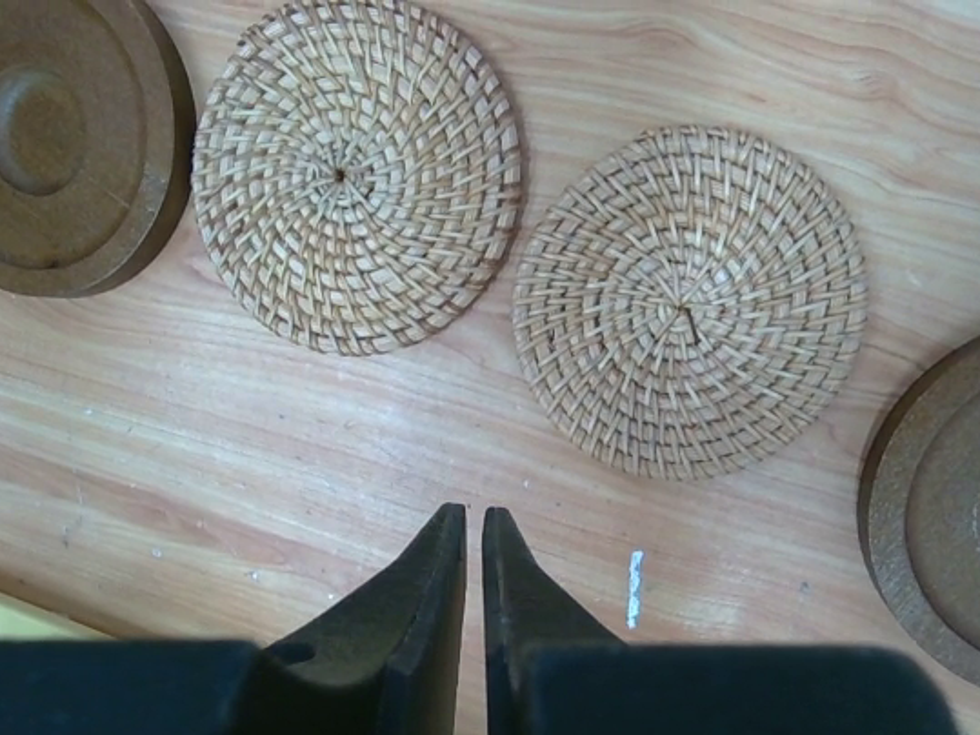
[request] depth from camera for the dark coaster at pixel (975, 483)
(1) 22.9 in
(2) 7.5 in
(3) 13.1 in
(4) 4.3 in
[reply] 2
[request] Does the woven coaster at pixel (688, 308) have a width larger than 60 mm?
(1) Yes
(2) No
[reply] 1
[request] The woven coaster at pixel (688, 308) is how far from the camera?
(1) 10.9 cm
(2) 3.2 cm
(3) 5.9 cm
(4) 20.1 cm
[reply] 4
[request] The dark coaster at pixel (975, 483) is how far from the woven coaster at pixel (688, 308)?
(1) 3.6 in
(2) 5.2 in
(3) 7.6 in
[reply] 1
